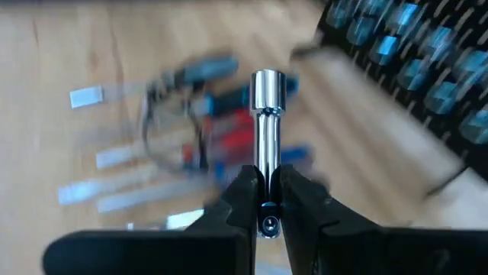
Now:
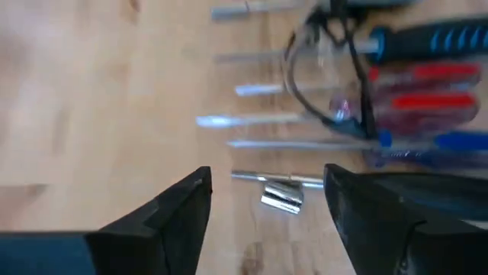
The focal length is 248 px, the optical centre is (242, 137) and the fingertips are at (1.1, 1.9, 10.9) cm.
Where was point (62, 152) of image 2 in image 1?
out of view
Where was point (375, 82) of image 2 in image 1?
[210, 132]
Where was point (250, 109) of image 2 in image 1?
[112, 176]
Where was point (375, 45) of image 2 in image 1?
[207, 106]
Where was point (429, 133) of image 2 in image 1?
[249, 157]
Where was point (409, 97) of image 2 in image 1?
[232, 137]
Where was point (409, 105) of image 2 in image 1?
[233, 143]
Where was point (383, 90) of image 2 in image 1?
[217, 136]
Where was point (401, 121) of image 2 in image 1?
[231, 154]
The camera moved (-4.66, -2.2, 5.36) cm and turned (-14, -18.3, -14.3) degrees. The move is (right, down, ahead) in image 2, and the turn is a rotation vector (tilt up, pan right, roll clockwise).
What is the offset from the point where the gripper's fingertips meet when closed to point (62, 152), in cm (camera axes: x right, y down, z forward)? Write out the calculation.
In image 1: out of view, so can't triangulate
Depth by eye ≈ 18.7 cm
Right of the camera = (x − centre x) × depth / focal length = (62 − 242) × 18.7 / 248 = -13.6 cm
Down from the camera = (y − centre y) × depth / focal length = (152 − 137) × 18.7 / 248 = 1.1 cm
From the fingertips = (right, down, depth) − fingertips = (-13.6, 1.1, 18.7) − (1.1, 1.9, 10.9) = (-14.7, -0.8, 7.8) cm
Would the fingertips close on that exact spot? no
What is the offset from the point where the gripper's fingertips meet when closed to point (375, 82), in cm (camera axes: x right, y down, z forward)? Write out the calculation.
In image 1: (210, 132)
Lens distortion: small
With the camera's turn undone = (210, 132) rotated by (14, 18.3, 14.3) degrees = (300, 72)
Disparity in x = 300 − 375 = -75 px
Pixels from centre = 300 − 242 = 58 px
Depth = (focal length × move right − pixels from centre × move ahead) / disparity = (248 × (-4.66) − 58 × 5.36) / (-75) = (-1155.68 − 310.88) / (-75) = -1466.56 / (-75) = 19.6 cm
Right of the camera = (x − centre x) × depth / focal length = (375 − 242) × 19.6 / 248 = 10.5 cm
Down from the camera = (y − centre y) × depth / focal length = (82 − 137) × 19.6 / 248 = -4.3 cm
From the fingertips = (right, down, depth) − fingertips = (10.5, -4.3, 19.6) − (1.1, 1.9, 10.9) = (9.4, -6.2, 8.7) cm
Would the fingertips close on that exact spot? no
